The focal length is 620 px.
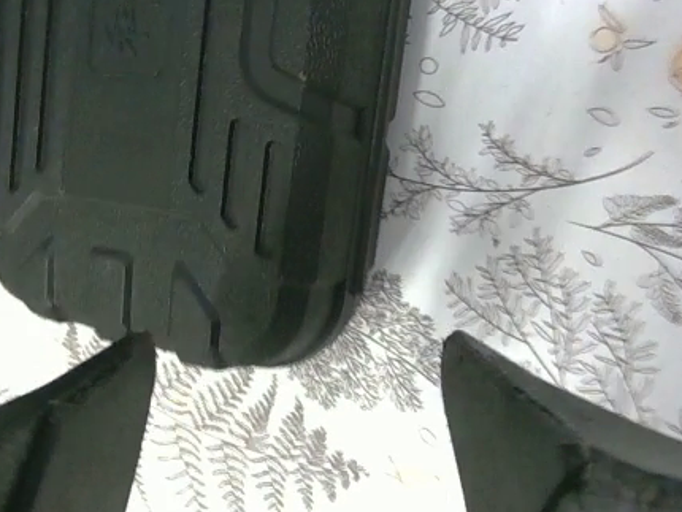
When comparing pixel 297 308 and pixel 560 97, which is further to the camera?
pixel 560 97

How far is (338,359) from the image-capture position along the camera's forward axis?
9.31 inches

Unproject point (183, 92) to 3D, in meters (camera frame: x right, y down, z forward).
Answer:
(-0.045, -0.046, 0.174)

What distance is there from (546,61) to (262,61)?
0.095 metres

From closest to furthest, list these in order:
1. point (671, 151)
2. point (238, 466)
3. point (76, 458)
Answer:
point (76, 458) → point (671, 151) → point (238, 466)

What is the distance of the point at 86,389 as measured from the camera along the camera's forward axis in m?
0.101

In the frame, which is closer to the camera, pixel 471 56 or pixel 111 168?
pixel 111 168

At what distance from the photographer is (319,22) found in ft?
0.524

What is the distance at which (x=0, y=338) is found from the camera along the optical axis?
0.303 m

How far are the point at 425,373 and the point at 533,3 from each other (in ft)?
0.422

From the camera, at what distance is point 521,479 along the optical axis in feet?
0.320

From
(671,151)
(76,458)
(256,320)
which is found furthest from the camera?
(671,151)

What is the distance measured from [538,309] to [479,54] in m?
0.087

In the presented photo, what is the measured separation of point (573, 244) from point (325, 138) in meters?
0.093

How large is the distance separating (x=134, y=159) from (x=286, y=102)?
0.169 feet

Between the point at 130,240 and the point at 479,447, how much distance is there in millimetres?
118

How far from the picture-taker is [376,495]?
0.771 feet

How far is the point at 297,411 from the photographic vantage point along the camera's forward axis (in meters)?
0.244

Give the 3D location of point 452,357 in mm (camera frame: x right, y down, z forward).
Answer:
(25, 23, 141)

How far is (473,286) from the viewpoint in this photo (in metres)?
0.217

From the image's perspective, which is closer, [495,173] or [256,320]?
[256,320]

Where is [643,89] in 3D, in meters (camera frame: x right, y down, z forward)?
(0.091, -0.050, 0.194)

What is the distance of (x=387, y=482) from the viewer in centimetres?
23.3
